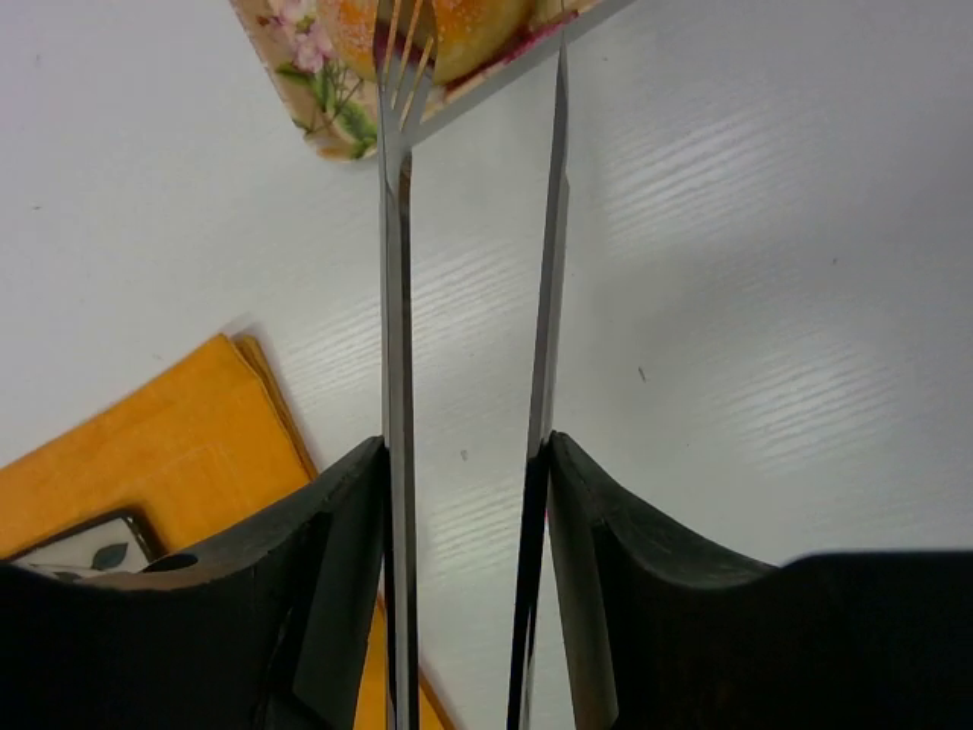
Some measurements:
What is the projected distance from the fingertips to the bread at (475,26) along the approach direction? 6.1 inches more.
